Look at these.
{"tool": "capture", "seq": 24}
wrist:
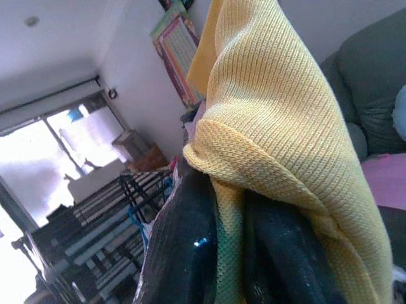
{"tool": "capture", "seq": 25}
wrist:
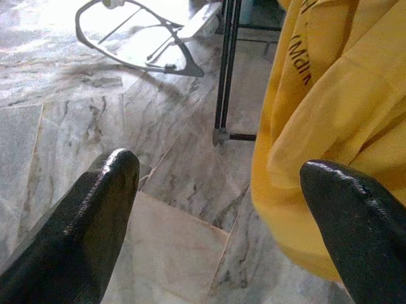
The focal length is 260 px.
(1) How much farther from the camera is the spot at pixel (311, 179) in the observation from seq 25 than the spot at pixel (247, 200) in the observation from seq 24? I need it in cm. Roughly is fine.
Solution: 3 centimeters
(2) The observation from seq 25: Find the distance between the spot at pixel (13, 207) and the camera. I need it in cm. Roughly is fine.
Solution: 73 centimeters
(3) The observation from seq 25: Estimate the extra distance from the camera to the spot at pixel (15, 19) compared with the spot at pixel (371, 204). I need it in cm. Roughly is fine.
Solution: 121 centimeters
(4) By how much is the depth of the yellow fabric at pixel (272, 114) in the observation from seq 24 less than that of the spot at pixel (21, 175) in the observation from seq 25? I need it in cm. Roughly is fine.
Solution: 72 centimeters
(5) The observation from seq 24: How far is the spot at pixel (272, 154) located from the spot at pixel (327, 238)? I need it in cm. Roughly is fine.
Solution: 3 centimeters
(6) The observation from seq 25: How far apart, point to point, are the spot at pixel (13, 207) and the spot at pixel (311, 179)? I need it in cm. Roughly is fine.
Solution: 87 centimeters
